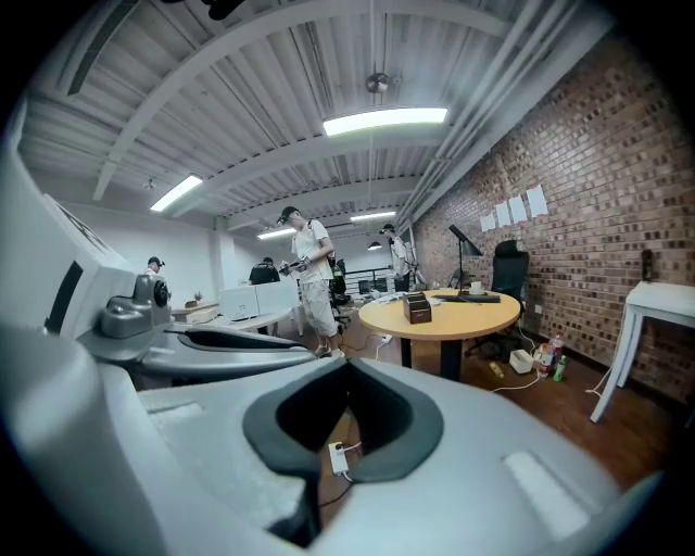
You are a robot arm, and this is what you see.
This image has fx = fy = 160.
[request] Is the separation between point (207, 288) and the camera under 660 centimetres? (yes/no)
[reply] Yes.
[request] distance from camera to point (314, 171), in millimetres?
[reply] Point (314, 171) sits about 2877 millimetres away.
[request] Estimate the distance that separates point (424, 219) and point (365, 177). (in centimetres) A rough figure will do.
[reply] About 224 centimetres.
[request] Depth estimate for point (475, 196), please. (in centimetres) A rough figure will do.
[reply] Depth: 211 centimetres.
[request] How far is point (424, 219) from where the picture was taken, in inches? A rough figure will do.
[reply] About 176 inches from the camera.
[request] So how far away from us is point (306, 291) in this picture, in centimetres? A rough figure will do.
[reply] Maybe 169 centimetres.
